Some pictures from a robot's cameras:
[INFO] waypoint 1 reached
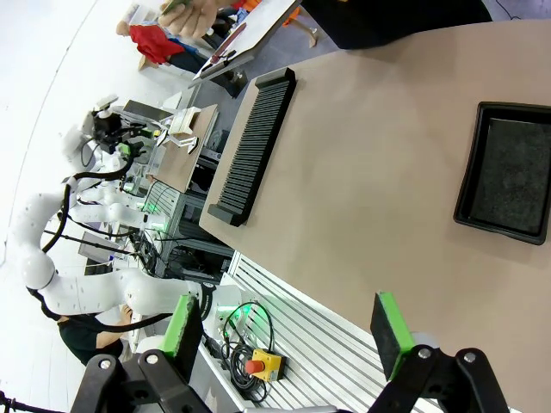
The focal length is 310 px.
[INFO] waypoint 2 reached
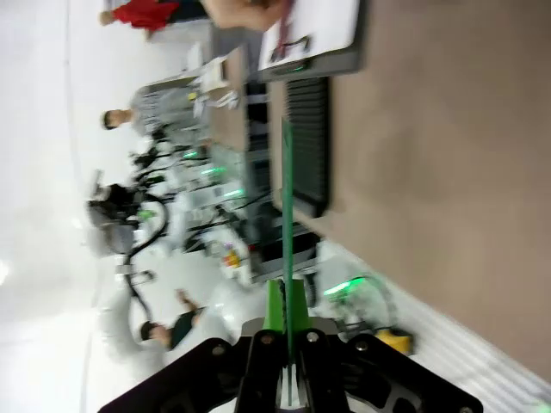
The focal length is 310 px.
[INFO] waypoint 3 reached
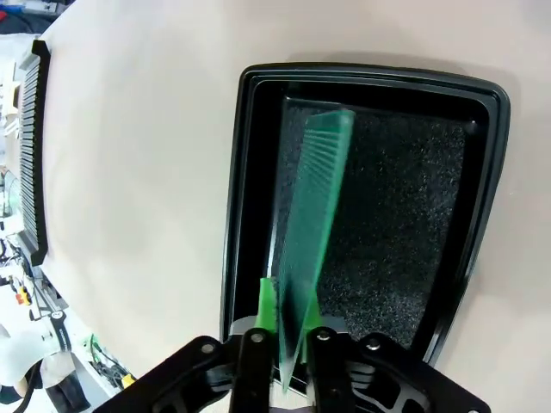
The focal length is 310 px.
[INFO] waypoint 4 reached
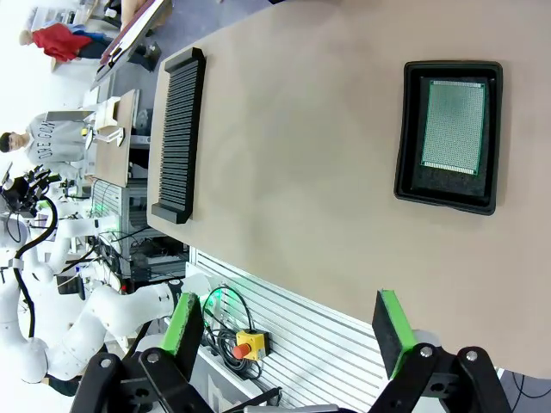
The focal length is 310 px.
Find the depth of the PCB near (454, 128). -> 34.5 centimetres
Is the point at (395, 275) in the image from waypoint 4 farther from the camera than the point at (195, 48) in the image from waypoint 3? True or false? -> true
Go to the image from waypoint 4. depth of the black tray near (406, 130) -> 37.9 centimetres
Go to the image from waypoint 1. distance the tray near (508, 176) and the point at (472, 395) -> 38.8 centimetres
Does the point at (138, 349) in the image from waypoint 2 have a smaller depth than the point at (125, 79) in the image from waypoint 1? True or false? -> true
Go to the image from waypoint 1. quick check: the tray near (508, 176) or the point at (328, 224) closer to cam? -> the tray near (508, 176)
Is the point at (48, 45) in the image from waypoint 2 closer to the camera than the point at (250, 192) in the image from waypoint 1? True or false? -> false
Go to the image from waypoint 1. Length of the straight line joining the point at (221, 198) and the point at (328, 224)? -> 45.5 centimetres
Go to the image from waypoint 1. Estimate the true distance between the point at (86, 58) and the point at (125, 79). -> 74.6 centimetres
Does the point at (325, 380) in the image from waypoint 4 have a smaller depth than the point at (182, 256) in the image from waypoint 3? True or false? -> false
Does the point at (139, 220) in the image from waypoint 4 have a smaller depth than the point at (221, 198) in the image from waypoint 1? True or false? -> false
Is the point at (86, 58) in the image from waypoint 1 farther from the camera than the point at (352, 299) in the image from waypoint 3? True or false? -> true
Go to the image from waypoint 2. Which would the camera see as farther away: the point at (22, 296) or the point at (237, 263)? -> the point at (22, 296)
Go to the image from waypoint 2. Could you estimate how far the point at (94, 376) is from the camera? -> 278.1 centimetres
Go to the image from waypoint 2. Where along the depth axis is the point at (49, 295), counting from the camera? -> 392.4 centimetres
